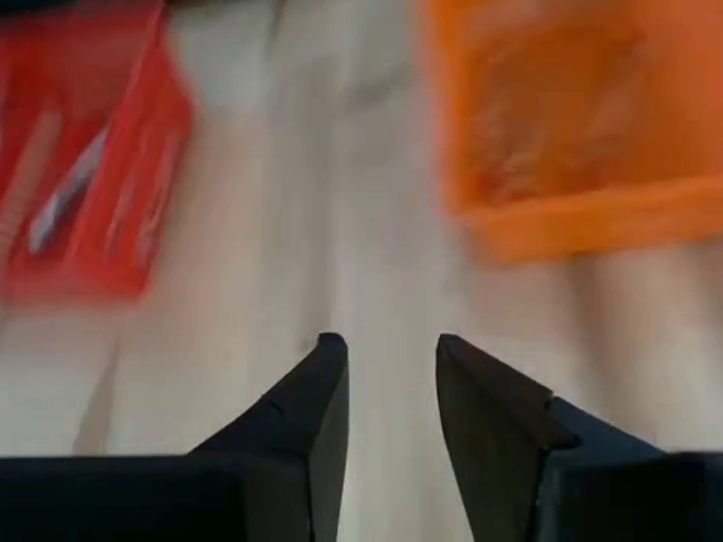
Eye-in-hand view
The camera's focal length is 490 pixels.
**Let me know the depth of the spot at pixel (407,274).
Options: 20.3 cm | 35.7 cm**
20.3 cm

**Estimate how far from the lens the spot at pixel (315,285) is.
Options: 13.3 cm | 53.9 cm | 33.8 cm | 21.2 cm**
21.2 cm

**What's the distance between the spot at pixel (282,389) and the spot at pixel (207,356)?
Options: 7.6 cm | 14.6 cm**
14.6 cm

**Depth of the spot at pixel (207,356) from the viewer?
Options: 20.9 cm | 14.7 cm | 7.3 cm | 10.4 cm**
20.9 cm

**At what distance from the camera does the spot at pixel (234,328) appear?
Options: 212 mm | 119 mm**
212 mm

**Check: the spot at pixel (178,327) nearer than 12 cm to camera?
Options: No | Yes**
No

